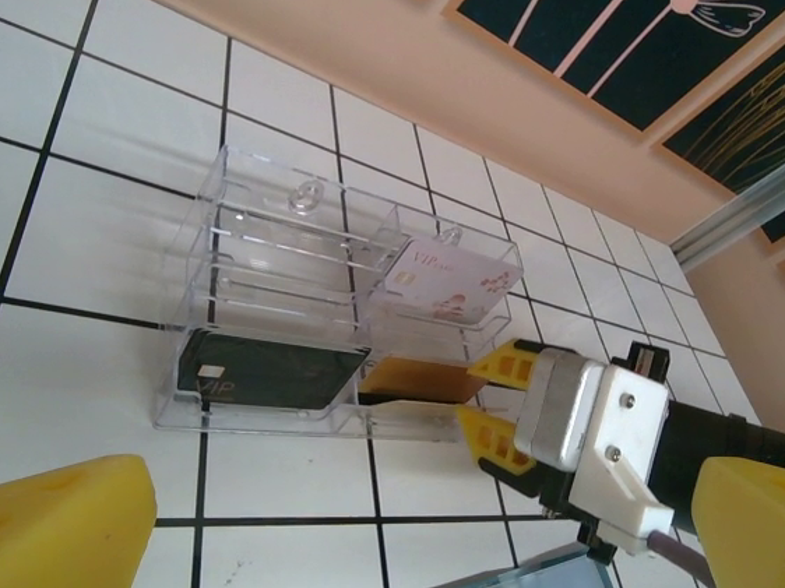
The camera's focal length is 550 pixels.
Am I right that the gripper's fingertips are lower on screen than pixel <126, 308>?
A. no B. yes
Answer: B
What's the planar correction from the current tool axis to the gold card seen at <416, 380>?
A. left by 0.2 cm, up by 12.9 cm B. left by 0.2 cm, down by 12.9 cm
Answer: B
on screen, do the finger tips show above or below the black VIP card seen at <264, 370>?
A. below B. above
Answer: A
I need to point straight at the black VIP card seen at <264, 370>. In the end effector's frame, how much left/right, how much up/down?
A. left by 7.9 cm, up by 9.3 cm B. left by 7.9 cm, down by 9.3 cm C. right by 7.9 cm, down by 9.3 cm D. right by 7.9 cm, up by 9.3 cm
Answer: B
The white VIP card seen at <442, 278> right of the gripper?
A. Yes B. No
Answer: A
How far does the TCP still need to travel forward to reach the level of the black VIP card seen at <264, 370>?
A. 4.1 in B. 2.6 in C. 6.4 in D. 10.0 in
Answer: C
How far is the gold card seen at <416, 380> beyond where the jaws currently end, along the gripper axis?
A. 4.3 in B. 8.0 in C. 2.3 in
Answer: B
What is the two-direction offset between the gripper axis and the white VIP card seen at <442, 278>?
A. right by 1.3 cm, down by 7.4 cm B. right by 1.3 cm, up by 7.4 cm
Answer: A
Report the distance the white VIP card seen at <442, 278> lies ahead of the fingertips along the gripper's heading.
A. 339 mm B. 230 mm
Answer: B
